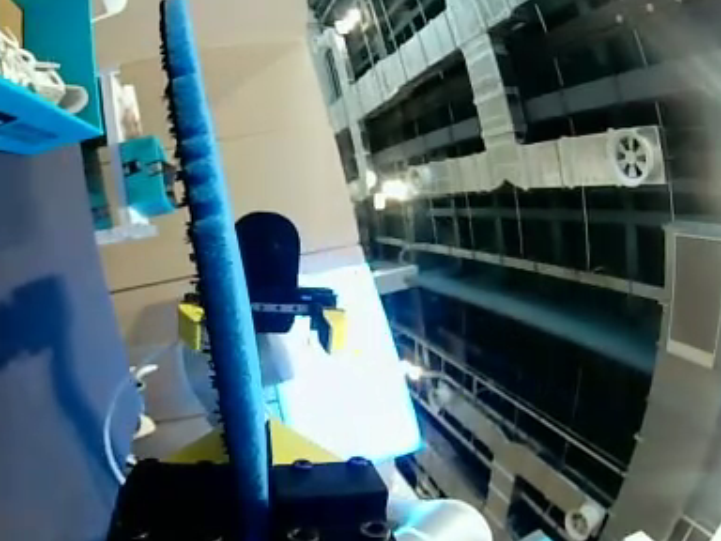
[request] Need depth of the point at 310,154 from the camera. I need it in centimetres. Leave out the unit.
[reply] 241.9
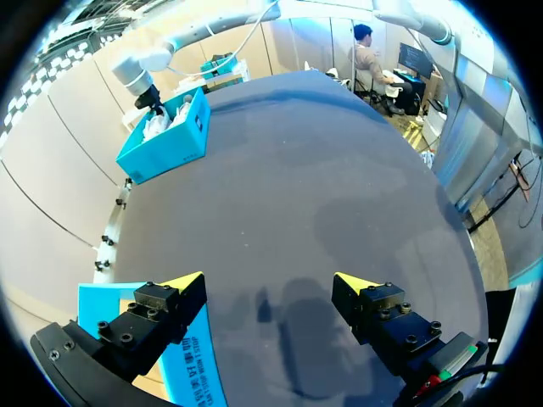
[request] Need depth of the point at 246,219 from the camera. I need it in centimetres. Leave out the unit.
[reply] 37.9
